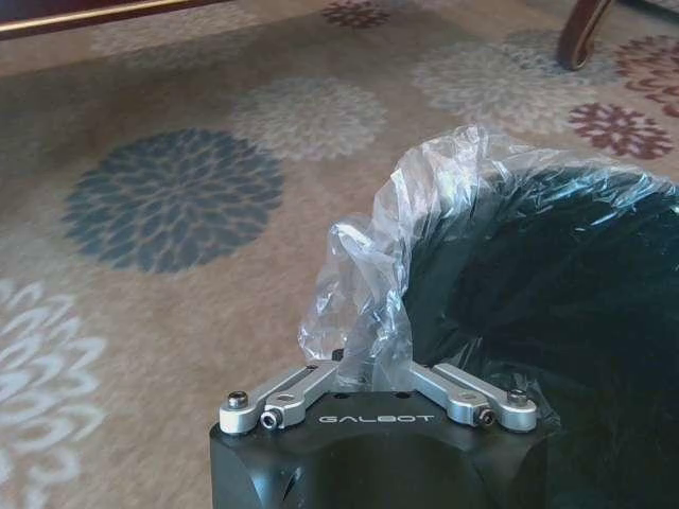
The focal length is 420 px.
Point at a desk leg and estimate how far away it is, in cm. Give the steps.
Position in the image: (581, 32)
Opposite edges: (565, 24), (593, 36)
Span in the image = √((593 - 565)² + (36 - 24)²) = 30 px
True span ≈ 7.5 cm
Depth = focal length · true span / span in the image = 420 · 7.5 / 30 = 105.0 cm
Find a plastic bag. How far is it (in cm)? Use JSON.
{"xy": [424, 233], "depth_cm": 18.0}
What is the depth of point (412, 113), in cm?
92.3
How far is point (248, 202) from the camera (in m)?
0.729
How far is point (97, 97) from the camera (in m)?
0.924
